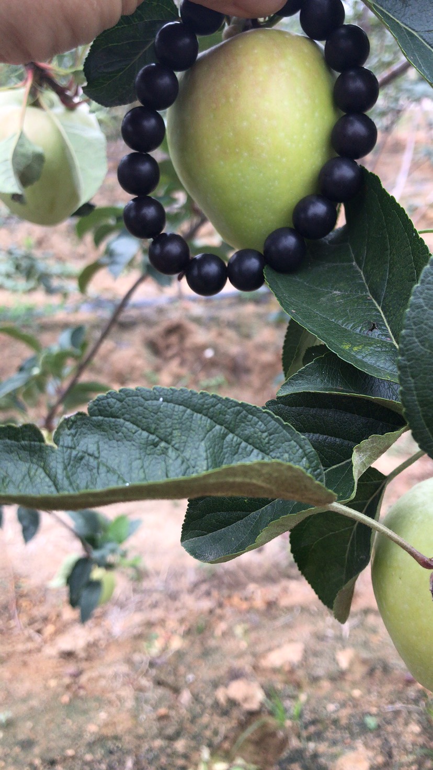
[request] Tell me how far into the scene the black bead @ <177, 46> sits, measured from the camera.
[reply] 19.5 cm
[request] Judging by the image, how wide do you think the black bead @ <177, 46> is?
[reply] 1.1 cm
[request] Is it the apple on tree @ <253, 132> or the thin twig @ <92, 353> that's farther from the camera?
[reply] the thin twig
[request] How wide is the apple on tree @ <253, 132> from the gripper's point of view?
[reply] 5.6 cm
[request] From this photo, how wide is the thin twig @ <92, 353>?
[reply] 0.4 cm
